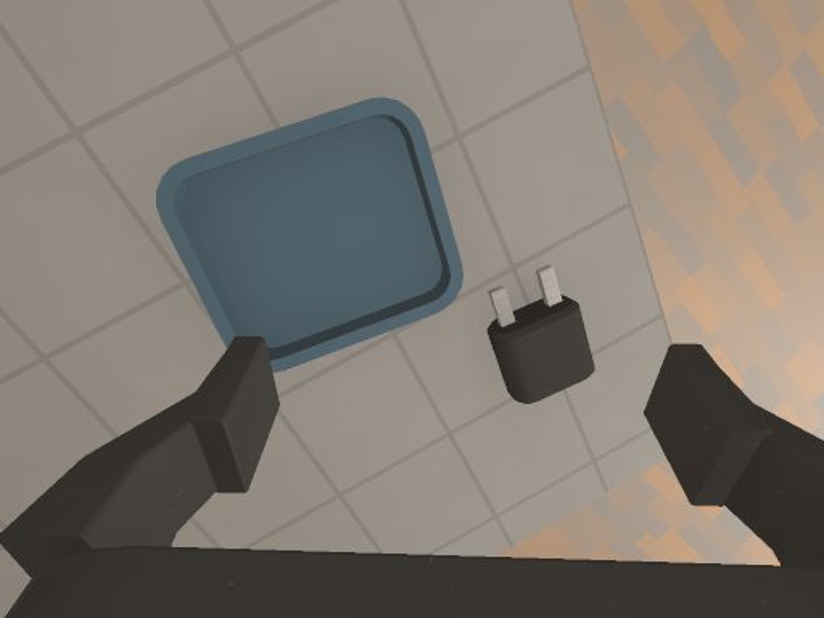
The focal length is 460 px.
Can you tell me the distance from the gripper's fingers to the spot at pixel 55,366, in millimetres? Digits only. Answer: 157
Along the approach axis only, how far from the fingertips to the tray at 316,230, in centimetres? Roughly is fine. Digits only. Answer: 7
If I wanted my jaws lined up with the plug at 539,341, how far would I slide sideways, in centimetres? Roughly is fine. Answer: right: 4
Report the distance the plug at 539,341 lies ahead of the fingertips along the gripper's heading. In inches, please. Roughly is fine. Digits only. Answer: 2
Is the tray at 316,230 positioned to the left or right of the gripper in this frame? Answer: left
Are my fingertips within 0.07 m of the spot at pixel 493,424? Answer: No
